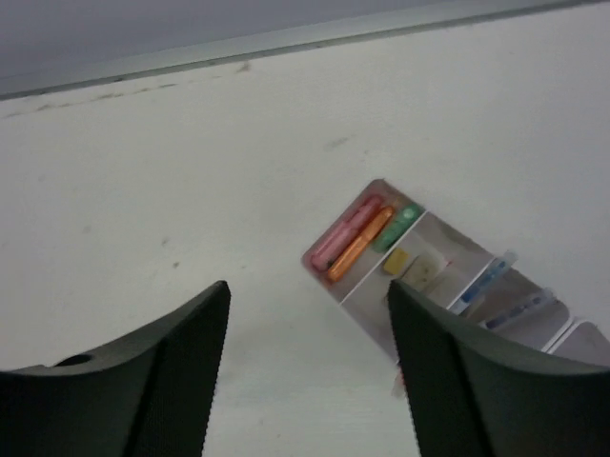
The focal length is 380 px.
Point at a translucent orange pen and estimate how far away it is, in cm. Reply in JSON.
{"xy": [358, 245], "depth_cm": 29.4}
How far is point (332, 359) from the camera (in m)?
0.352
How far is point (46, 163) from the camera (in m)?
0.408
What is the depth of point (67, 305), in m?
0.389
